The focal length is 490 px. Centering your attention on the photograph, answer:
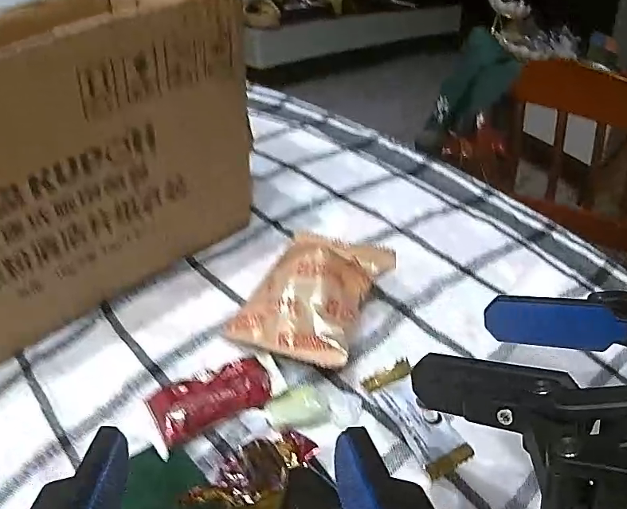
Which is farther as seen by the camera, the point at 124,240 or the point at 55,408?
the point at 124,240

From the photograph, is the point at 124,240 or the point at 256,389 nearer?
the point at 256,389

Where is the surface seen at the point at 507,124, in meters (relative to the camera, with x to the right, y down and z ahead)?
(0.232, -0.156, 0.537)

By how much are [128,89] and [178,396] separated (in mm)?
135

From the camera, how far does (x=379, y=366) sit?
230mm

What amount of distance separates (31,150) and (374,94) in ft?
8.021

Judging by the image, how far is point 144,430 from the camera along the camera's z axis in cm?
19.3

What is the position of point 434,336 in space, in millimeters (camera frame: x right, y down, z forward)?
(64, 41, 247)

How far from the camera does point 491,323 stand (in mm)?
189

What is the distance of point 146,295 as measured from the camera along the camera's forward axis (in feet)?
0.847

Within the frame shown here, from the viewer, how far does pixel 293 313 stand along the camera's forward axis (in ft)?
0.720

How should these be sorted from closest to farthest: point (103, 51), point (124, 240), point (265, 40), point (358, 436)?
1. point (358, 436)
2. point (103, 51)
3. point (124, 240)
4. point (265, 40)

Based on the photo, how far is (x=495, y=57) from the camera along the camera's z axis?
1.595 feet

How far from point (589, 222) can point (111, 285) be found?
1.826 ft

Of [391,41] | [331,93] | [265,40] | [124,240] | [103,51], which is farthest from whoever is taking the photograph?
[391,41]

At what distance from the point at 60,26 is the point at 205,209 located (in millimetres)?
169

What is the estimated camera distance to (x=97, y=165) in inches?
7.98

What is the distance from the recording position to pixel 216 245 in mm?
295

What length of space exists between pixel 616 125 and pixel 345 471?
57.0 cm

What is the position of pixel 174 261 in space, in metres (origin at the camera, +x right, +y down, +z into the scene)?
(-0.080, 0.004, 0.274)

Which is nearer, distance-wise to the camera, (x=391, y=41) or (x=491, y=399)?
(x=491, y=399)

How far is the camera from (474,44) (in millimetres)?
493

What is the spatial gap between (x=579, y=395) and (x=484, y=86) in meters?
0.466
